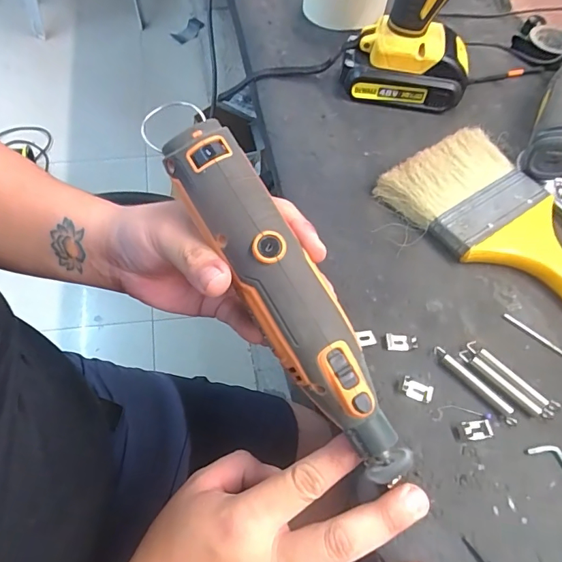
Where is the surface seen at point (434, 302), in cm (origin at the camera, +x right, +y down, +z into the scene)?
(11.0, 1.7, 32.5)

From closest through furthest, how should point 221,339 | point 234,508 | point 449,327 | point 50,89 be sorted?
point 234,508 < point 449,327 < point 221,339 < point 50,89

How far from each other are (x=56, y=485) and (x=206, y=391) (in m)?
0.251

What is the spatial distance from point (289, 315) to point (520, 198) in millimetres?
239

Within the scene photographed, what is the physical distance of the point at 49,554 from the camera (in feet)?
0.808

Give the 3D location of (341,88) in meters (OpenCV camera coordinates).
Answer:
(0.055, -0.184, 0.431)

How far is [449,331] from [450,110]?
235 millimetres

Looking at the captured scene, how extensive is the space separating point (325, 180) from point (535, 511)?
0.900 ft

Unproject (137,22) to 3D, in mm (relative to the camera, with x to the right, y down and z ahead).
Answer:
(-594, -1054, 1738)

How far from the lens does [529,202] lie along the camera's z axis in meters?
0.363

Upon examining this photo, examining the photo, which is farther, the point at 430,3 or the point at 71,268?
the point at 430,3

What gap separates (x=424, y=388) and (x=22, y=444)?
0.867 ft

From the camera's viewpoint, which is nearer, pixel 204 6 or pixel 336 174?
pixel 336 174

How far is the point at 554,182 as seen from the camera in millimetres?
386

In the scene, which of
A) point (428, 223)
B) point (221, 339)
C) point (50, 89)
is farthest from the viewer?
point (50, 89)

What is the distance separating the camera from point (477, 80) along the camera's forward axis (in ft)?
1.524

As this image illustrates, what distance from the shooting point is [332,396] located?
23.3 centimetres

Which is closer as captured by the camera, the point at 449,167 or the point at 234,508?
the point at 234,508

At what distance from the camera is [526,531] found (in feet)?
0.830

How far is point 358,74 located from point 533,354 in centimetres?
28.0

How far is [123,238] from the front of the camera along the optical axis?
0.287 metres

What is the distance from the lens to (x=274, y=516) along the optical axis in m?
0.236

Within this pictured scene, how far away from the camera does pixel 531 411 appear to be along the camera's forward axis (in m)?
0.287
